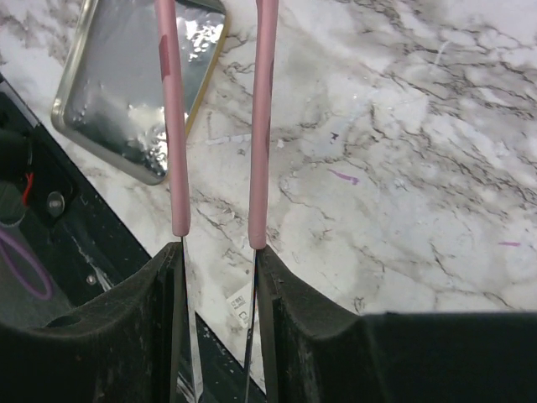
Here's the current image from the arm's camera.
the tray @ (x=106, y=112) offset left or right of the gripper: Left by 13.4 cm.
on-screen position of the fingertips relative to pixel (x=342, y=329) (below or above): Above.
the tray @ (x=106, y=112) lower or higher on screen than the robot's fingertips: Higher.
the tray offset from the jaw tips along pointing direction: 25.2 cm.
